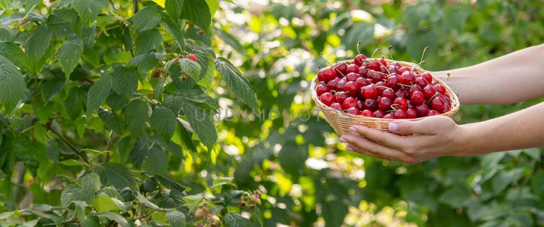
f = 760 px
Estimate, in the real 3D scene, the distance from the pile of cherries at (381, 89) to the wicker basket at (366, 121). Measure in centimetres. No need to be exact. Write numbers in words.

Eight centimetres.

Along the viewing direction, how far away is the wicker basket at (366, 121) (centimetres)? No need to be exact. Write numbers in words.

One hundred ten centimetres.

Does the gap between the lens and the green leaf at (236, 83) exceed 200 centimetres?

No.

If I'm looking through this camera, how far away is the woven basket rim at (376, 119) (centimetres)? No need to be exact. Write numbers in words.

One hundred nine centimetres.

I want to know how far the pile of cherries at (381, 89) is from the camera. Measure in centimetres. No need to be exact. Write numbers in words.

One hundred fifteen centimetres.

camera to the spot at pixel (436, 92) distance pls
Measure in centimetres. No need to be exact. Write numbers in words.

One hundred fifteen centimetres.

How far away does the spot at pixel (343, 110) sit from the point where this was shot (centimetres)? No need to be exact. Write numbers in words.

One hundred fourteen centimetres.

